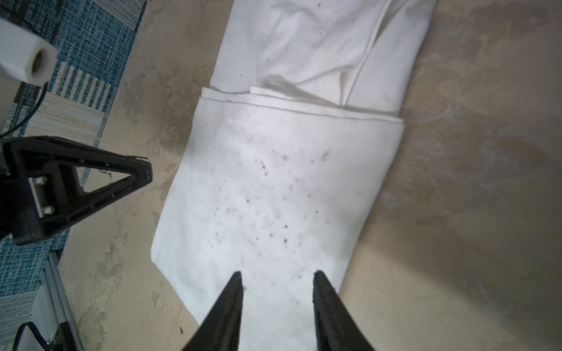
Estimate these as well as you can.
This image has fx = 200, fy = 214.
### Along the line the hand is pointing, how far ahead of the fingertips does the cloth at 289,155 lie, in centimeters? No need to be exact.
around 11 centimeters

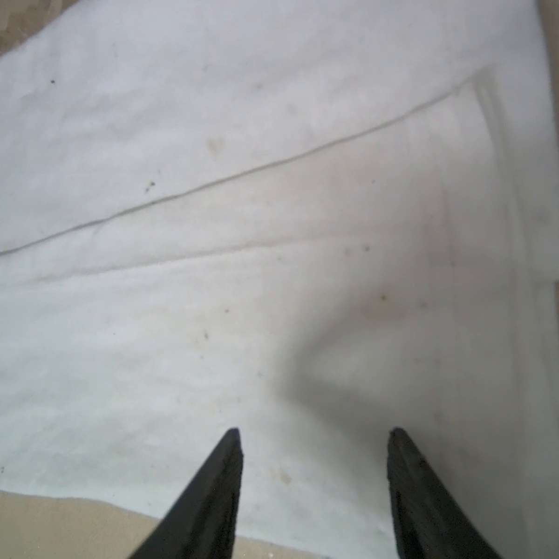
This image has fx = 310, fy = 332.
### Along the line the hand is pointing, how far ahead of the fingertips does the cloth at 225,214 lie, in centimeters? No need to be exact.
around 6 centimeters

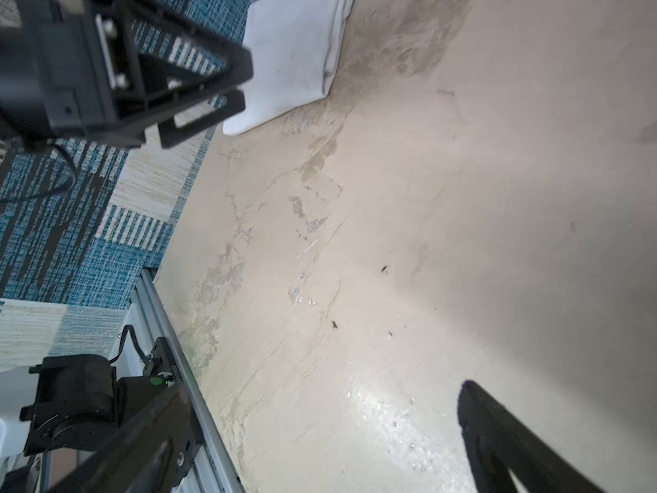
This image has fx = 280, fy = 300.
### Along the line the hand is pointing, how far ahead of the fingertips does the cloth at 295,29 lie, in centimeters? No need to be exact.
around 42 centimeters

